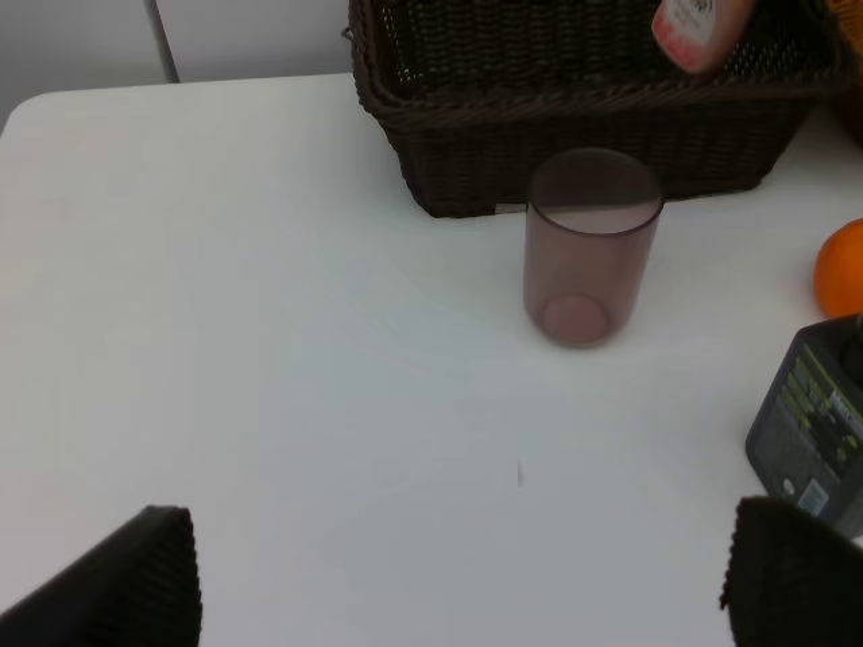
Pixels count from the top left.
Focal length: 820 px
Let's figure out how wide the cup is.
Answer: roughly 6.5 cm
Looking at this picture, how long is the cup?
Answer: Probably 11.3 cm.
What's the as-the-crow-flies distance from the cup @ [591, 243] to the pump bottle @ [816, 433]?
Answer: It comes to 13.2 cm.
